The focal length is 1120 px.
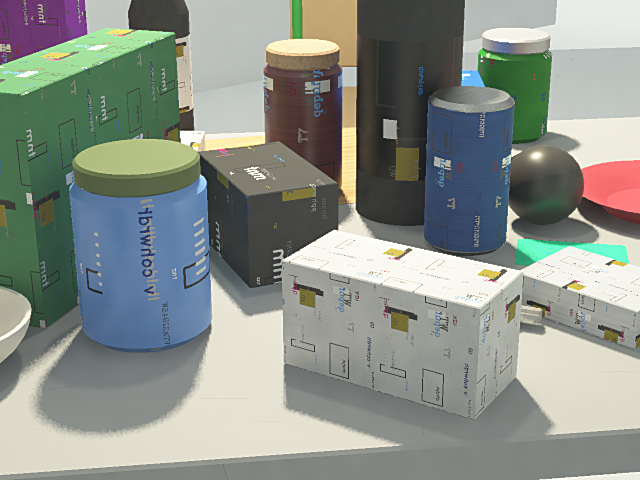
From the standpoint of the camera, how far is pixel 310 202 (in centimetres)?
81.9

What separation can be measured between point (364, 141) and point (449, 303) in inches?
12.92

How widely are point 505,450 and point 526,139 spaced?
0.581 m

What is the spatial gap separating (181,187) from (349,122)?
2075 millimetres

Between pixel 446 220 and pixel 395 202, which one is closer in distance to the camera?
pixel 446 220

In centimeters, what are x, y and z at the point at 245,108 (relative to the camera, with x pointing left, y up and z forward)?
(31.0, 54.7, 466.0)

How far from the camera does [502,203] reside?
2.862 feet

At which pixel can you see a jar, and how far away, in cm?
(519, 76), 113.1 cm

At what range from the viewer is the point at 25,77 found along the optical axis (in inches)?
29.30

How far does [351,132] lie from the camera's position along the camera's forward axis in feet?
3.950

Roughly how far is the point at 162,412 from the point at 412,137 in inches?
14.04

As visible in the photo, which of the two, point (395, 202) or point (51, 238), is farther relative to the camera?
point (395, 202)

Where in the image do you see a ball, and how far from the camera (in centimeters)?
(545,184), 90.4 centimeters

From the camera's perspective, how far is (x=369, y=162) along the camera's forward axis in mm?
937

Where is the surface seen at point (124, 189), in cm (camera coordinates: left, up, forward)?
(12.0, 3.1, 68.6)

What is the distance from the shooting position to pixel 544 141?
1171mm

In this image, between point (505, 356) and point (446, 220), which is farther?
point (446, 220)

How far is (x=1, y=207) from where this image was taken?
0.738 meters

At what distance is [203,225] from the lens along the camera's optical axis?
725 millimetres
